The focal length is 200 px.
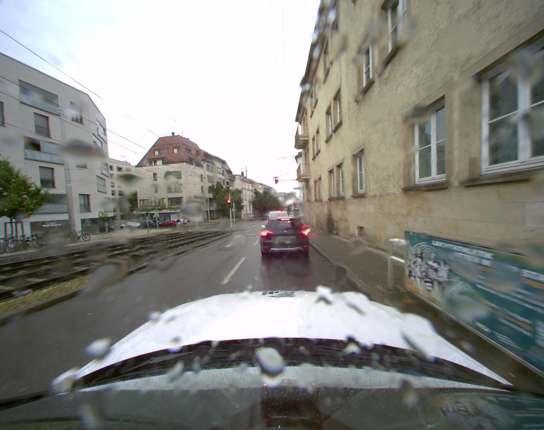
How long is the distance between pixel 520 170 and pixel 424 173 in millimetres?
2519

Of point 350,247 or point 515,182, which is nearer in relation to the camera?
point 515,182

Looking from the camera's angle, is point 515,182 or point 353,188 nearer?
point 515,182

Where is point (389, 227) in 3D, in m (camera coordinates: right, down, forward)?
(3.55, 0.43, 6.34)

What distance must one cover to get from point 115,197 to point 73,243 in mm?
63703

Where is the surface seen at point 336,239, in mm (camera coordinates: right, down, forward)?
(3064, 1297, 10300)

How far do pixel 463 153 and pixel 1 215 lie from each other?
1015 inches

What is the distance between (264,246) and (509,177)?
5.72m

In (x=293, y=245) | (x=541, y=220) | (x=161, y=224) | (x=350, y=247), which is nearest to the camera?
(x=541, y=220)

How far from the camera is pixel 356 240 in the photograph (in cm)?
910

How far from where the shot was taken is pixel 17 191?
1499cm

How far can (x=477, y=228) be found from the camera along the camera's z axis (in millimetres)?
3568

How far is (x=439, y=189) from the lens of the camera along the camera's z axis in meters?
4.34

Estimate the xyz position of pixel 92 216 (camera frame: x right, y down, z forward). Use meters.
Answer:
(-24.65, 0.43, 27.38)

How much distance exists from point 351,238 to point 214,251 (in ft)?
20.9

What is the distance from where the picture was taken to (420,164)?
17.7 feet

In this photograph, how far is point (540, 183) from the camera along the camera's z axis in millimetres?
2691

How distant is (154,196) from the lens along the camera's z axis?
50749 millimetres

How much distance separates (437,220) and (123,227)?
186 ft

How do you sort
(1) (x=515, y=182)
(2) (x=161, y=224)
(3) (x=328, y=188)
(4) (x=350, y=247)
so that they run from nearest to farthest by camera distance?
(1) (x=515, y=182), (4) (x=350, y=247), (3) (x=328, y=188), (2) (x=161, y=224)

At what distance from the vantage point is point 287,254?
7032 mm

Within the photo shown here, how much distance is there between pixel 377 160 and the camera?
6.94 m
